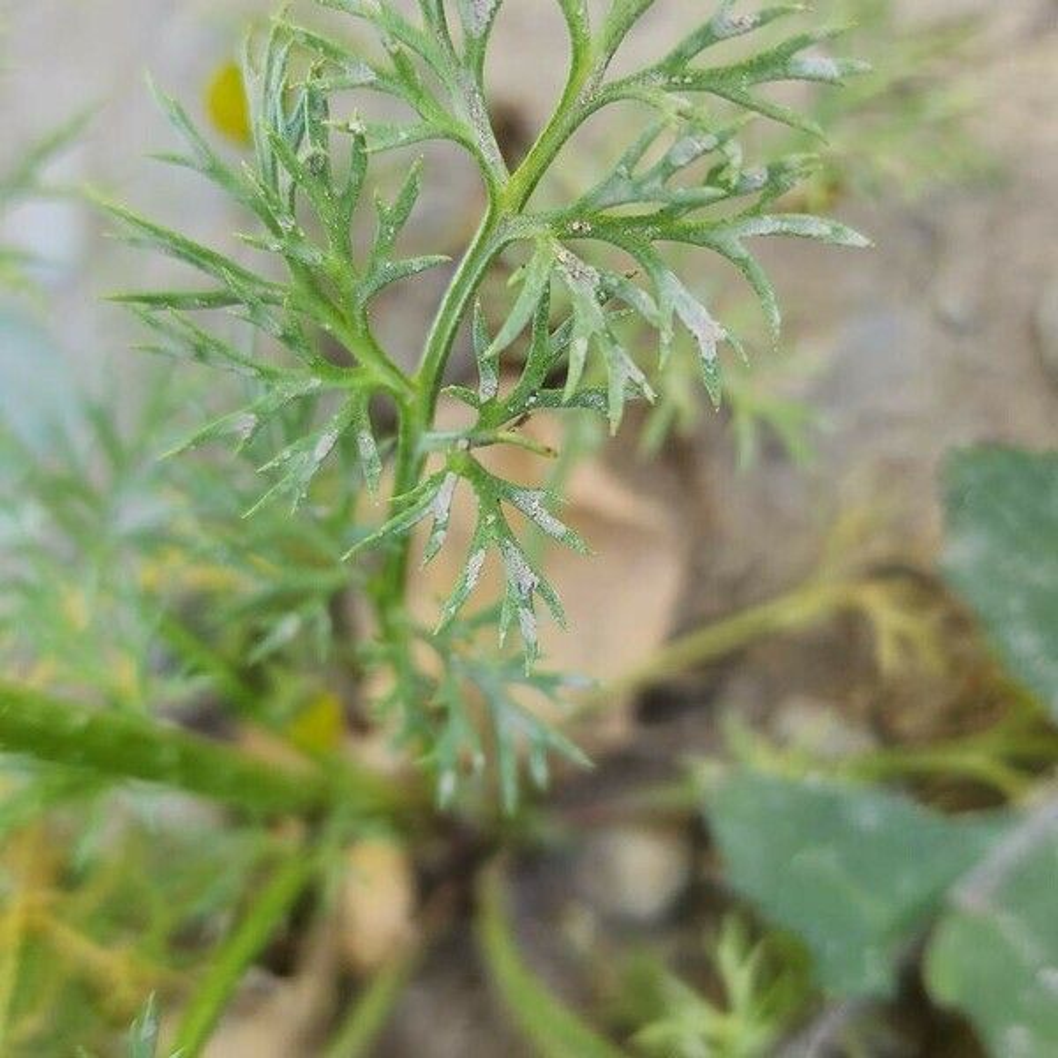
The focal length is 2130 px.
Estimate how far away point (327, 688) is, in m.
0.265
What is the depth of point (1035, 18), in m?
0.263
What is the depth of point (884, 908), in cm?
23.1
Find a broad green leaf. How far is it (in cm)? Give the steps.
Location: (841, 870)
Endpoints: (707, 810), (937, 905)
Span in pixels = √((937 - 707)² + (905 - 810)²) = 249 px
True span ≈ 2.7 cm
Distance from the camera = focal length × true span / span in pixels = 2130 × 2.7 / 249 = 23.1 cm
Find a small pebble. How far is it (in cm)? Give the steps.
Location: (635, 871)
Endpoints: (581, 877), (692, 868)
Span in pixels = √((692 - 581)² + (877 - 868)²) = 111 px
True span ≈ 1.3 cm
Distance from the camera = focal length × true span / span in pixels = 2130 × 1.3 / 111 = 24.9 cm
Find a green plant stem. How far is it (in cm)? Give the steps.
Location: (429, 402)
Endpoints: (383, 625), (492, 208)
Span in pixels = √((492 - 383)² + (625 - 208)²) = 431 px
True span ≈ 3.4 cm
Distance from the camera = focal length × true span / span in pixels = 2130 × 3.4 / 431 = 16.8 cm
